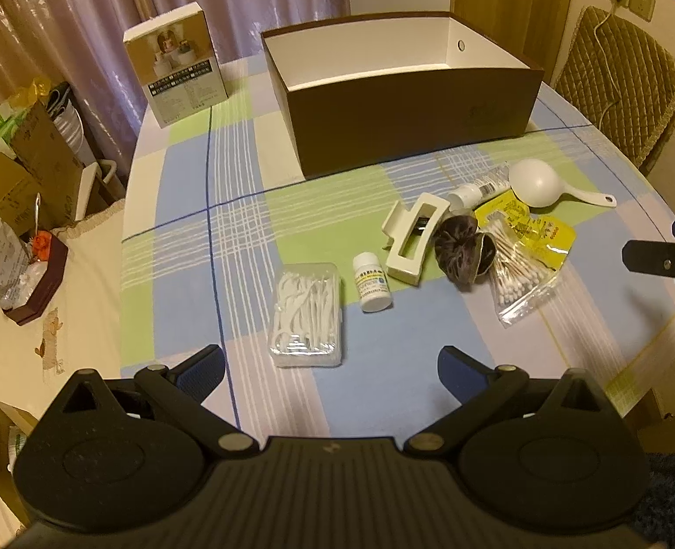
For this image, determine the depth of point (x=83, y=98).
101.4 centimetres

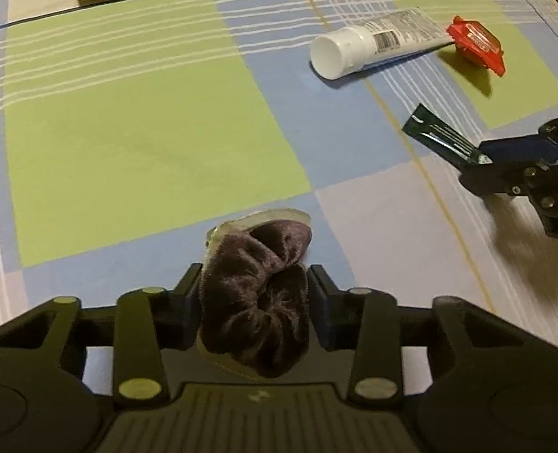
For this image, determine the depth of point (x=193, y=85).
20.7 centimetres

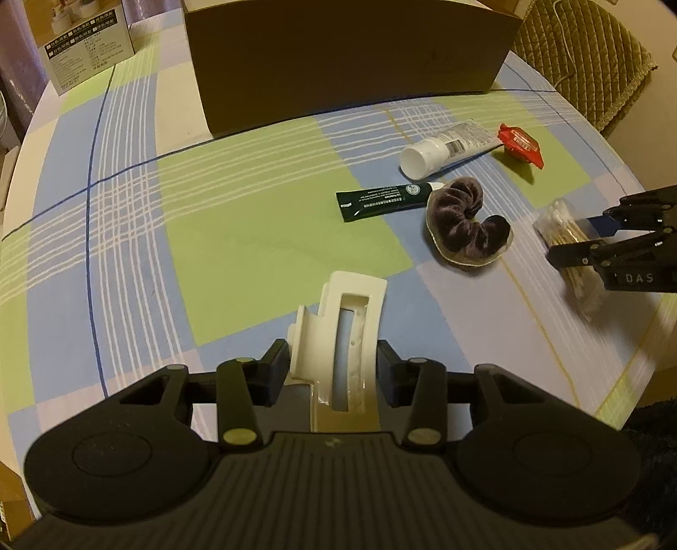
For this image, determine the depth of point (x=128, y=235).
19.3 centimetres

